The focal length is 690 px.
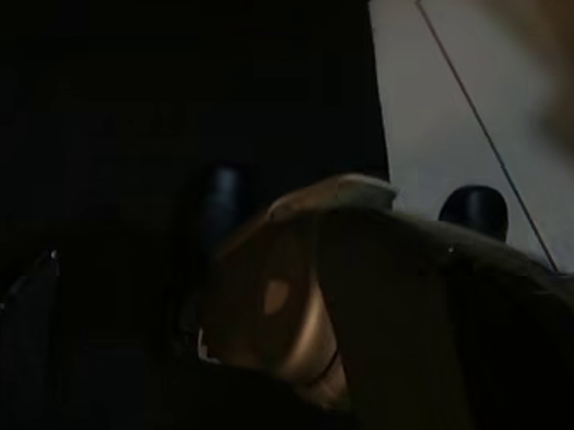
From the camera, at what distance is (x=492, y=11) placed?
673 millimetres

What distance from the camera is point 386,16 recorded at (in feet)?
2.15

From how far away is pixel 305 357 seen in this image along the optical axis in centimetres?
26.7

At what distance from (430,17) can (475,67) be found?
63 mm

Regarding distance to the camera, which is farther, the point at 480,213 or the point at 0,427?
the point at 480,213

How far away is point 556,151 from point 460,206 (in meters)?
0.11

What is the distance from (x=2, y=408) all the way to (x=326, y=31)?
592 millimetres

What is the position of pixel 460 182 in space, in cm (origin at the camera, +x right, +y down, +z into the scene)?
(16.4, -3.2, 68.6)

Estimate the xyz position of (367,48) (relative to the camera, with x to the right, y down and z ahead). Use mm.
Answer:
(73, -155, 649)

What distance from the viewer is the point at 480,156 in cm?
68.4

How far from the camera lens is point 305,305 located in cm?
26.5

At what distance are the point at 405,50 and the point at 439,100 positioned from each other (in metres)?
0.06

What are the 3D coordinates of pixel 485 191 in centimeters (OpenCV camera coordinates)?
(18.8, -2.3, 68.7)

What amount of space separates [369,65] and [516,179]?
18.1 centimetres

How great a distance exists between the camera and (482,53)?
674mm

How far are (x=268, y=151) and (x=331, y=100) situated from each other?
0.08 m

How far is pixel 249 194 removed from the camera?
2.055 feet

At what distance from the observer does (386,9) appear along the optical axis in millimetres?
655

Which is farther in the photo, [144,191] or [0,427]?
[144,191]

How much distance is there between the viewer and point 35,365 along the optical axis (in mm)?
94
